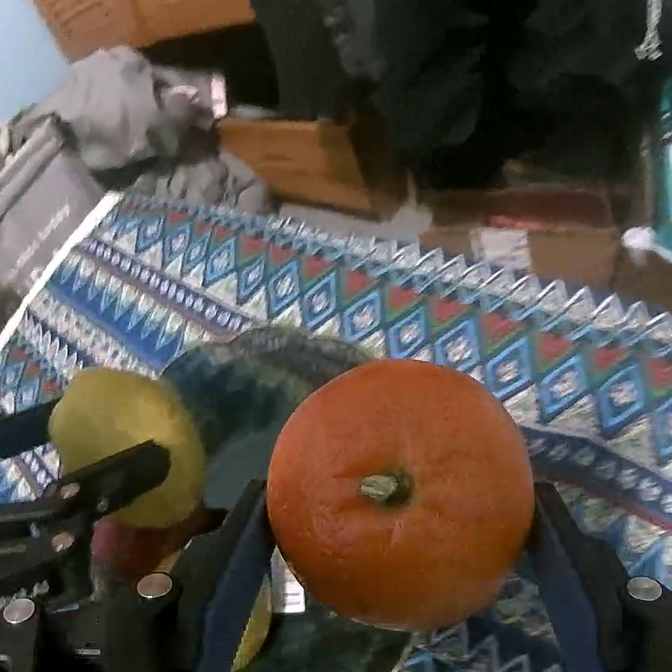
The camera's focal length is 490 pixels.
is the orange near column 399, row 495 over 0.02 m wide
(yes/no)
Answer:
Yes
In this picture, how far from the camera is the orange near column 399, row 495? Measure in metres.
Answer:
Depth: 0.091 m.
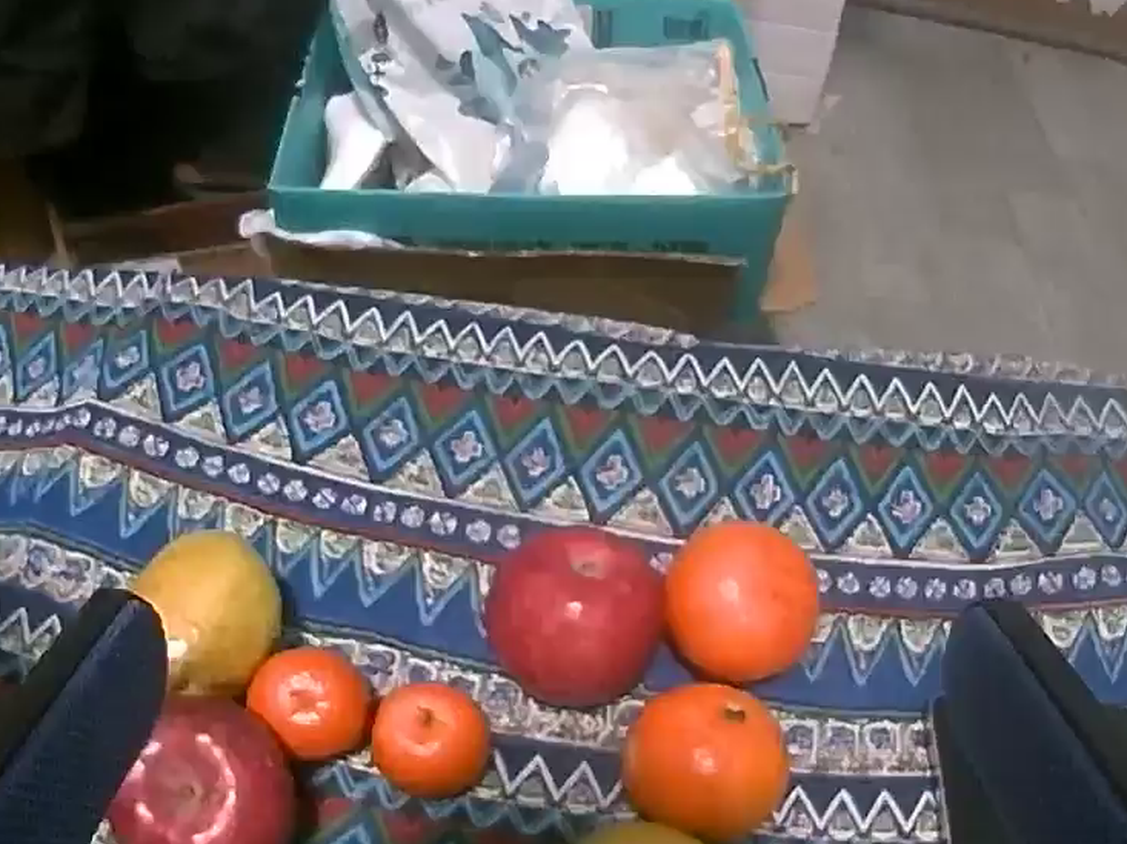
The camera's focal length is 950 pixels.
is the red apple near column 574, row 620 over 0.03 m wide
(yes/no)
Answer:
Yes
In this picture, how far from the camera is the red apple near column 574, row 620? Measure in metres.
Answer:
Depth: 0.341 m.
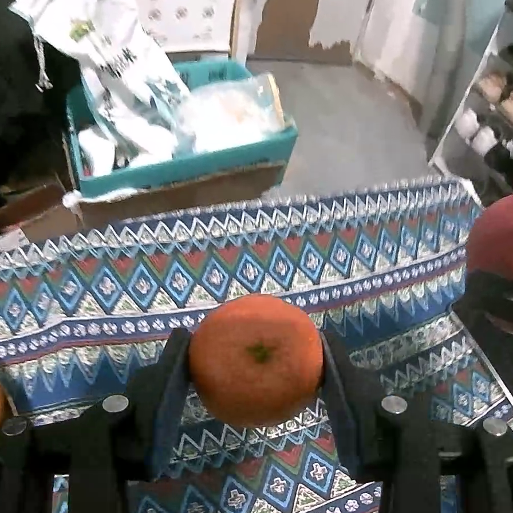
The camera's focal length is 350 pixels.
In this picture, how far from the camera is the orange near column 255, row 355? Measure in metres.
Answer:
Depth: 0.097 m.
